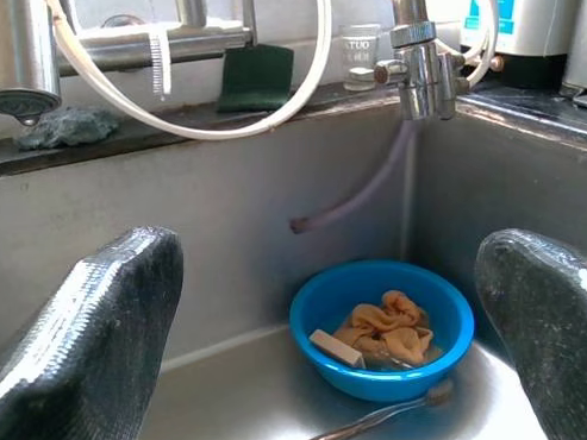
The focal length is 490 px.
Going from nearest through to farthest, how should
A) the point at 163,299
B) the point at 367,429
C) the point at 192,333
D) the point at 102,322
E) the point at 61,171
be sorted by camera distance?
the point at 102,322
the point at 163,299
the point at 61,171
the point at 367,429
the point at 192,333

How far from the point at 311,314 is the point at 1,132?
31.6 centimetres

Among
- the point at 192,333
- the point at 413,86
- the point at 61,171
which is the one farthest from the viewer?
the point at 192,333

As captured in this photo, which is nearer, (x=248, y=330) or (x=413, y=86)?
(x=413, y=86)

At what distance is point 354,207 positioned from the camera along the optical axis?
487 mm

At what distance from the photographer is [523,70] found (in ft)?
1.411

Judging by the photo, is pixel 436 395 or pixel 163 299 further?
pixel 436 395

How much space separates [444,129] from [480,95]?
0.042 m

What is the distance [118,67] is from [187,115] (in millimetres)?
72

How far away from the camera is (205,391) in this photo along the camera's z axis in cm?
44.5

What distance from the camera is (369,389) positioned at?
0.394 meters

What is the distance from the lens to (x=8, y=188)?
1.120 ft

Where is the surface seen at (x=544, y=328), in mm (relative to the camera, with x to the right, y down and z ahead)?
(41, 18, 76)

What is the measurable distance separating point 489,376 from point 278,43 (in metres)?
0.368

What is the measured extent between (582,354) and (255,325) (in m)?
0.445

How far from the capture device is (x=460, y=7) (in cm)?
47.4

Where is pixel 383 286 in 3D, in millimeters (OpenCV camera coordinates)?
(95, 69, 497)

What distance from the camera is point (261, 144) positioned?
0.414 meters

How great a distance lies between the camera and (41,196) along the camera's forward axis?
13.92 inches

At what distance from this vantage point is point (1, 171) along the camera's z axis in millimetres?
338

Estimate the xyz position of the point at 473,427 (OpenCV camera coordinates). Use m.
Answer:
(0.151, 0.174, 0.393)

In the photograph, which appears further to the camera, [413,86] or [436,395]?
[436,395]

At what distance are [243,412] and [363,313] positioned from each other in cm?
14.9
